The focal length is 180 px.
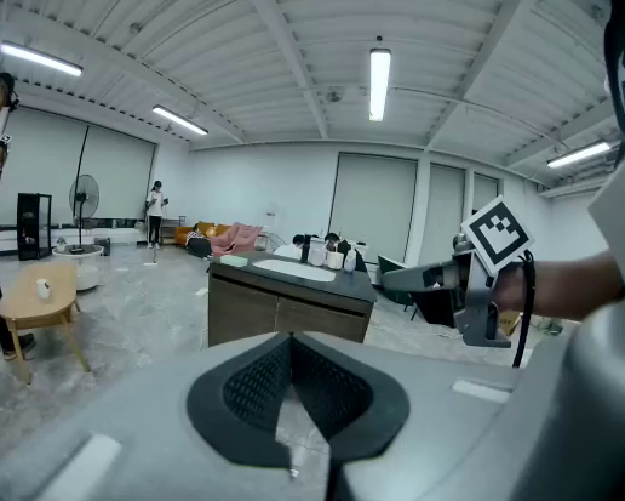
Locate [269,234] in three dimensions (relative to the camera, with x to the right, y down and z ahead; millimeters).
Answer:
(-867, -320, 3612)

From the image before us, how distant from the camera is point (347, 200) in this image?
3.59 metres

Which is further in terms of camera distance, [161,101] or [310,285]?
[161,101]

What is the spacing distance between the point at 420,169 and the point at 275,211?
3.04m

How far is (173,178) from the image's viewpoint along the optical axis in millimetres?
3800

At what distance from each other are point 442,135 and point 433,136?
24.4 centimetres

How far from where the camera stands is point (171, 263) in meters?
2.61

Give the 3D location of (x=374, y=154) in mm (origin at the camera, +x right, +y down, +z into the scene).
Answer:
(1288, -1903, 3375)

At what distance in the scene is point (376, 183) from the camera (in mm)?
3474

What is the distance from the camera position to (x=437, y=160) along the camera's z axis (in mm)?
3051

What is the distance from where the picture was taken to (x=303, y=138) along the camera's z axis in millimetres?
3385

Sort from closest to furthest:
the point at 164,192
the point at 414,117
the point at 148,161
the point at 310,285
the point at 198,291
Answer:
the point at 310,285 → the point at 198,291 → the point at 414,117 → the point at 148,161 → the point at 164,192

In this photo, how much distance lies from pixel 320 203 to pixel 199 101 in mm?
2922

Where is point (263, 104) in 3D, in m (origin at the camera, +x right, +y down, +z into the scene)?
(-0.759, -2.445, 2.485)

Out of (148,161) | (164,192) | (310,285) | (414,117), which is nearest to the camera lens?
(310,285)

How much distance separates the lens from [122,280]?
156.7cm

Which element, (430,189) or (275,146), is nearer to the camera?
(430,189)

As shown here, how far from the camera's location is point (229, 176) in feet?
12.79

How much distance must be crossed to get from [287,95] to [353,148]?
1.69m

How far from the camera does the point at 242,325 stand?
2.697 feet

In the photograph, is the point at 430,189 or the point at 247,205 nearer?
the point at 430,189

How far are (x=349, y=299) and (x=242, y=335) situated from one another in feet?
1.83

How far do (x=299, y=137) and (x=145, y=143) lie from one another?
11.962ft
